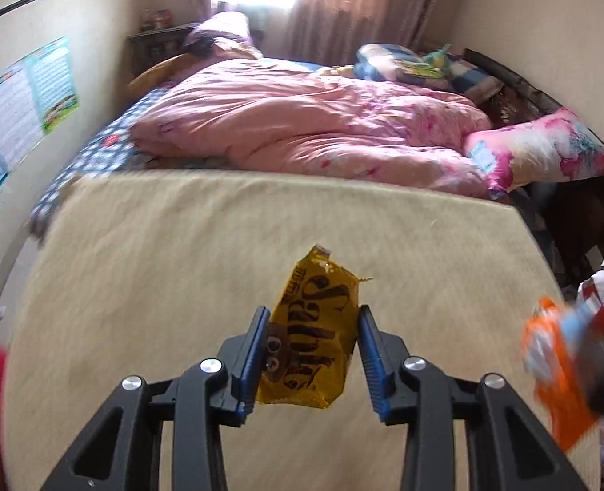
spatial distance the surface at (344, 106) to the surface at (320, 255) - 1.010 m.
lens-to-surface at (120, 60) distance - 1.547 m.
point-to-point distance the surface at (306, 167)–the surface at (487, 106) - 1.417 m.
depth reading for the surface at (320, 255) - 0.102 m.
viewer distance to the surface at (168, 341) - 0.143 m.
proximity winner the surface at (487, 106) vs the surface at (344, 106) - The surface at (344, 106).
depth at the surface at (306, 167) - 0.685 m.
